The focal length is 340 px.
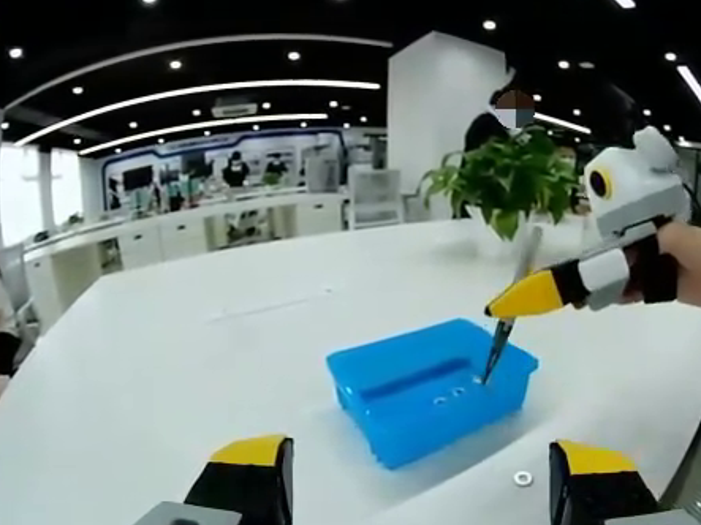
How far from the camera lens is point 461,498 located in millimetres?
187

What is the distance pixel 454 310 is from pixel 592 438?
312 mm

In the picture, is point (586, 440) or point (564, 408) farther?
point (564, 408)

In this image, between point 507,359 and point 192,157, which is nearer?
point 507,359

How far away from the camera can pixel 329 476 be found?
0.740 feet

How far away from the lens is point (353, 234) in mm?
1157

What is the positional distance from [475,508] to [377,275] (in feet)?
1.79

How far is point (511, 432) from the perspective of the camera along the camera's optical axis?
0.791 ft

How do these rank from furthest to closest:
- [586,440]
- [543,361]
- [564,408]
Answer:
[543,361], [564,408], [586,440]

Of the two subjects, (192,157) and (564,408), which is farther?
(192,157)

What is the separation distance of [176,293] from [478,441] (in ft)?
2.25

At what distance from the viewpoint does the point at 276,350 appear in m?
0.43

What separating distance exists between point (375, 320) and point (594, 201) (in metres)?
0.35

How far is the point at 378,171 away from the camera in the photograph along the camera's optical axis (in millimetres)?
2964

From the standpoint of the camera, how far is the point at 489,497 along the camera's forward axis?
0.597ft

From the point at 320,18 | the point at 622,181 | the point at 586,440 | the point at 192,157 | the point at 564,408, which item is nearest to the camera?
the point at 622,181

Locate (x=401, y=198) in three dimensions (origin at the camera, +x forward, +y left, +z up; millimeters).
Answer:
(3047, -460, 598)

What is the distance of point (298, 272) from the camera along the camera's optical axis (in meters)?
0.77

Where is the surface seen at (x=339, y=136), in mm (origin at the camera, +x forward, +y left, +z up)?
(5076, 241, 1994)

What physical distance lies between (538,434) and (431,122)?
3.18 metres

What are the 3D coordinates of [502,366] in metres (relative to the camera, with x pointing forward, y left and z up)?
(0.301, -0.151, -0.106)

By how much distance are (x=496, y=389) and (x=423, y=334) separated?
110 millimetres

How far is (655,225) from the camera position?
0.508 feet
